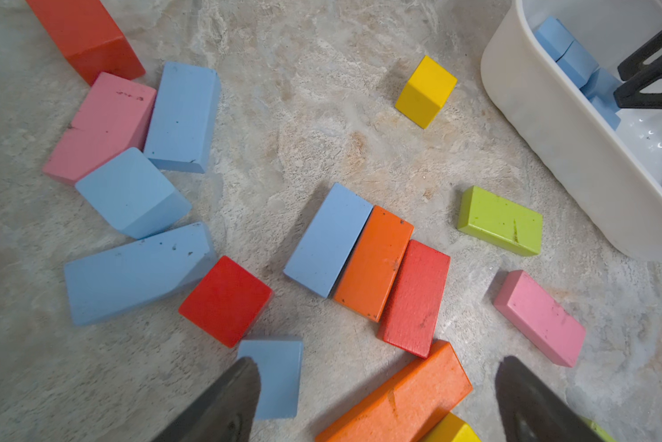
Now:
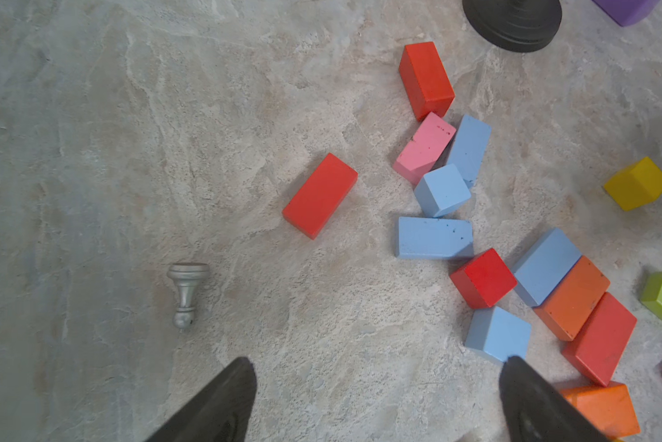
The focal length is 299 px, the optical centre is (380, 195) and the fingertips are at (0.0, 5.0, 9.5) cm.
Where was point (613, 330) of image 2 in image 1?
[424, 283]
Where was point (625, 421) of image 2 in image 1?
[454, 387]
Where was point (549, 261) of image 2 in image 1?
[331, 232]
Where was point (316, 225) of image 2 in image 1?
out of view
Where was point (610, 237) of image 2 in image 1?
[414, 166]
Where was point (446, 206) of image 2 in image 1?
[131, 219]
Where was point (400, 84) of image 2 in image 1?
[49, 40]
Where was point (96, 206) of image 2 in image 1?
out of view
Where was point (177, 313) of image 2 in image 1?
out of view
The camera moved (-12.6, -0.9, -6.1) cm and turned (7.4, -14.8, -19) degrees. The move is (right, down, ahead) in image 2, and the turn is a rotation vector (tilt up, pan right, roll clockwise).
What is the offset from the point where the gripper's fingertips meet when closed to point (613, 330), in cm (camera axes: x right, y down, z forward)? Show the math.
In image 1: (424, 283)
Lens distortion: small
Without the rotation = (424, 283) rotated by (-7.4, 14.8, 19) degrees = (468, 358)
Shift in x = 468 - 613 = -145 px
Pixels from centre = 468 - 380 = 88 px
Depth = (focal length × move right - pixels from centre × move ahead) / shift = (299 × (-12.6) - 88 × (-6.1)) / (-145) = (-3767.4 - (-536.8)) / (-145) = -3230.6 / (-145) = 22.3 cm
Right of the camera ≈ 17.5 cm
Down from the camera ≈ 9.4 cm
Offset = (right, down, depth) - fingertips = (17.5, 9.4, 22.3) - (0.0, 5.0, 9.5) = (17.5, 4.4, 12.8) cm
Between the fingers? no
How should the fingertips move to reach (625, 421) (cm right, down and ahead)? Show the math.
In image 1: (454, 387)
Lens distortion: small
Without the rotation = (454, 387) rotated by (-7.4, 14.8, 19) degrees = (465, 496)
Shift in x = 465 - 625 = -160 px
Pixels from centre = 465 - 380 = 85 px
Depth = (focal length × move right - pixels from centre × move ahead) / shift = (299 × (-12.6) - 85 × (-6.1)) / (-160) = (-3767.4 - (-518.5)) / (-160) = -3248.9 / (-160) = 20.3 cm
Right of the camera ≈ 16.8 cm
Down from the camera ≈ 14.3 cm
Offset = (right, down, depth) - fingertips = (16.8, 14.3, 20.3) - (0.0, 5.0, 9.5) = (16.8, 9.3, 10.8) cm
Between the fingers? no
